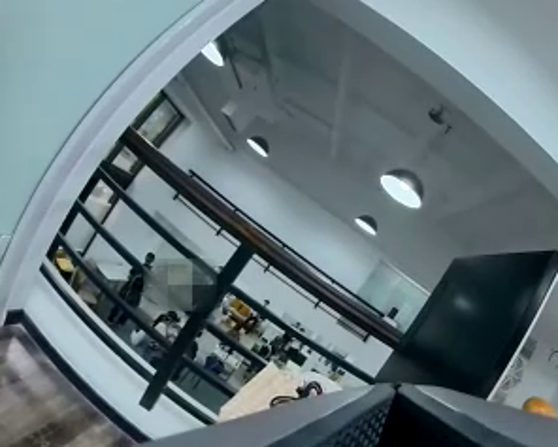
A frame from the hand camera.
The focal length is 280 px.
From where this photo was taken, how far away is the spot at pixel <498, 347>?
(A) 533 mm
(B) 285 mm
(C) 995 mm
B
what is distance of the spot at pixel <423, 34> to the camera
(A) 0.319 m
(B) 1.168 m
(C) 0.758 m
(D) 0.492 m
B
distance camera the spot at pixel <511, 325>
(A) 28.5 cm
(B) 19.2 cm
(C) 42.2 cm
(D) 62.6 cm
A
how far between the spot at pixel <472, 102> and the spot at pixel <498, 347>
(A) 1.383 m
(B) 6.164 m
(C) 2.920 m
A
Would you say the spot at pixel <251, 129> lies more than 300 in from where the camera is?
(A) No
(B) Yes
A
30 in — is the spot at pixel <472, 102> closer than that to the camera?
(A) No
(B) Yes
A
